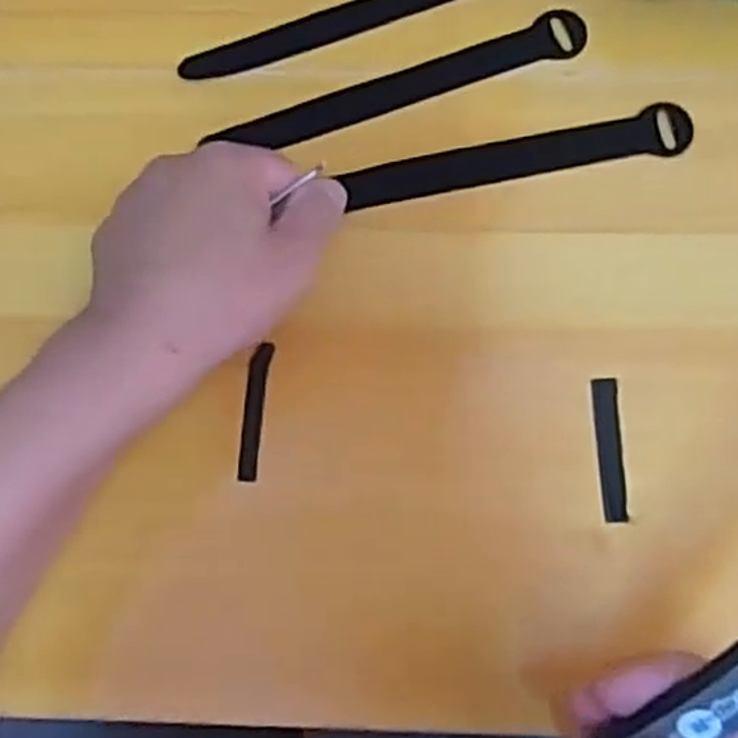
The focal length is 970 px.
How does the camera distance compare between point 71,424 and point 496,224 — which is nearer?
point 71,424

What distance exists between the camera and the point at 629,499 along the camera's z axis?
41.9 centimetres

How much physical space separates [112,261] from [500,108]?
20.2 centimetres

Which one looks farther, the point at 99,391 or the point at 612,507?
the point at 612,507

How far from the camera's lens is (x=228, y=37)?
1.583 feet

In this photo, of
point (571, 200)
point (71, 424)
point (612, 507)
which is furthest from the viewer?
point (571, 200)

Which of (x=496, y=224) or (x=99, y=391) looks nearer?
(x=99, y=391)

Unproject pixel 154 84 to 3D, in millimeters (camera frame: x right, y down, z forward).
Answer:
(-107, -142, 472)

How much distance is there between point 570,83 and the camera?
1.533 ft

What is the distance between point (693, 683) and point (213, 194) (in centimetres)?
24.4

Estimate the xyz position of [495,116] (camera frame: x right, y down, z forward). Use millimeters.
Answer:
(62, -124, 464)

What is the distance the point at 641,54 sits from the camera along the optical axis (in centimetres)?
46.8

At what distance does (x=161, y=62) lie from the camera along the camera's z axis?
474mm

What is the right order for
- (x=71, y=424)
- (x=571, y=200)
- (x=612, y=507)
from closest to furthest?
(x=71, y=424)
(x=612, y=507)
(x=571, y=200)

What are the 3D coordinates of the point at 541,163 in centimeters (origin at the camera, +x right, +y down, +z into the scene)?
(8.4, -10.0, 46.4)

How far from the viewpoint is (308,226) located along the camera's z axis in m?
0.411

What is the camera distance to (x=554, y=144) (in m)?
0.463

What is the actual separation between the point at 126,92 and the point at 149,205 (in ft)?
0.357

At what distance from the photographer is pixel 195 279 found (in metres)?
0.367

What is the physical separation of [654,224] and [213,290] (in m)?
0.222

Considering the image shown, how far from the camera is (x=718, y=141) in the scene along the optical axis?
470 millimetres

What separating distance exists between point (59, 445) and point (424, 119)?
0.788 feet

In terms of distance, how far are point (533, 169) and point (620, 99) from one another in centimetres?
5.5
